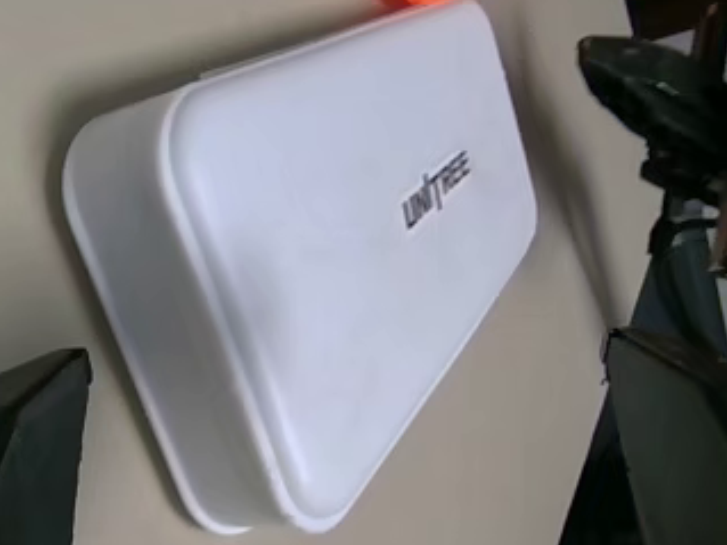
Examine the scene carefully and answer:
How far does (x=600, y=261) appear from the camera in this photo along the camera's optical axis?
562 mm

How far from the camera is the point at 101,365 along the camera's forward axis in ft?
0.525

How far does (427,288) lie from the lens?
9.29 inches

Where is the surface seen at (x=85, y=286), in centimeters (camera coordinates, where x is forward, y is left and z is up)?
(15.6, 4.9, -0.3)

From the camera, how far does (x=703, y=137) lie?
41.9 cm

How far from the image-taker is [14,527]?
0.089m

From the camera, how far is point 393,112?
23.5 cm

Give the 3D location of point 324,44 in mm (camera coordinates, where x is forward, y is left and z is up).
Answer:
(214, 10, 53)

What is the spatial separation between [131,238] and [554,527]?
0.294 metres

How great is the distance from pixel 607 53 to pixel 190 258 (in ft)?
0.976

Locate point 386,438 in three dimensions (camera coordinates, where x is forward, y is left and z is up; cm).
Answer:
(20.2, -0.5, -3.8)

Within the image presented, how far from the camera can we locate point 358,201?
206 millimetres

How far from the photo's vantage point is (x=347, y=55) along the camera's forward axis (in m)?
0.216

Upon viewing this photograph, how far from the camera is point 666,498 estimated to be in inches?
4.17
